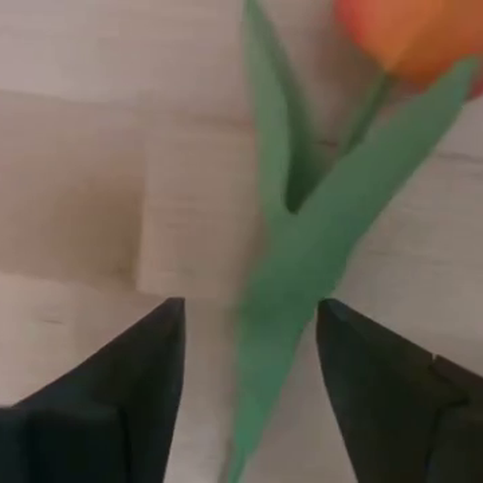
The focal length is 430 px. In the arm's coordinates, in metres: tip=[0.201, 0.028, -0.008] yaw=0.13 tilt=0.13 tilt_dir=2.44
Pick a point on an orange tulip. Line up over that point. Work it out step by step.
Orange tulip: at (419, 34)
Where the gripper would land: (257, 313)
Offset right in the picture: about 0.030 m
Offset up in the picture: about 0.064 m
Picture right, in the arm's axes = (cos(yaw), sin(yaw)) = (cos(0.13), sin(0.13)) = (0.992, 0.130)
Picture up, in the arm's axes = (-sin(yaw), cos(yaw)) = (-0.130, 0.992)
Move = offset right * picture right + offset up * picture up = 0.030 * (0.992, 0.130) + 0.064 * (-0.130, 0.992) = (0.021, 0.067) m
Target = tip + move = (0.201, 0.028) + (0.021, 0.067) = (0.222, 0.095) m
Length of the move = sqrt(0.021^2 + 0.067^2) = 0.070 m
Lined up already (within 0.02 m)? 0.070 >= 0.02, so no
